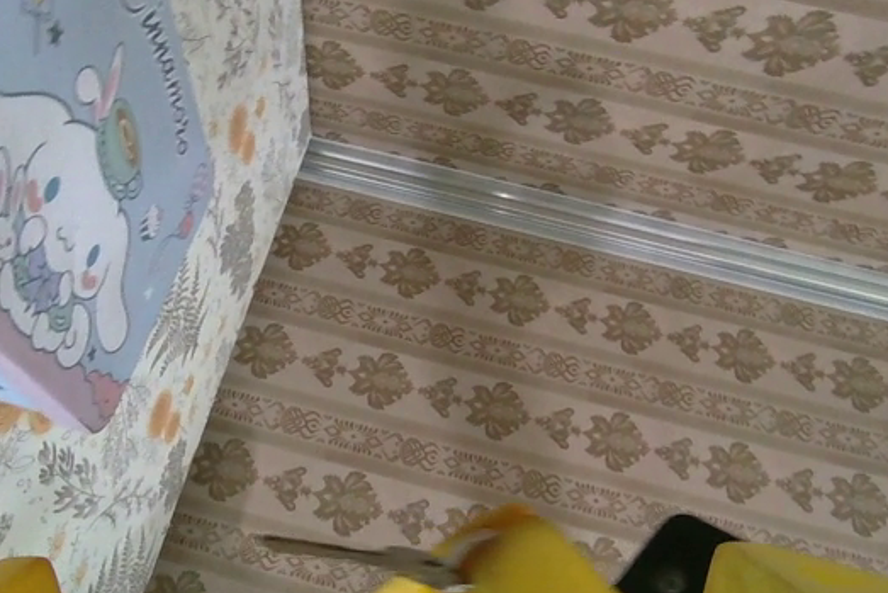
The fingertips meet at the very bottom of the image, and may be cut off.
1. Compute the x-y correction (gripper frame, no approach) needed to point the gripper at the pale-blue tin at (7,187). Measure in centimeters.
left 9.2 cm and up 3.5 cm
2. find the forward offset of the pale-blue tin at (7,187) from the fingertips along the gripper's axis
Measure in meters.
0.094 m
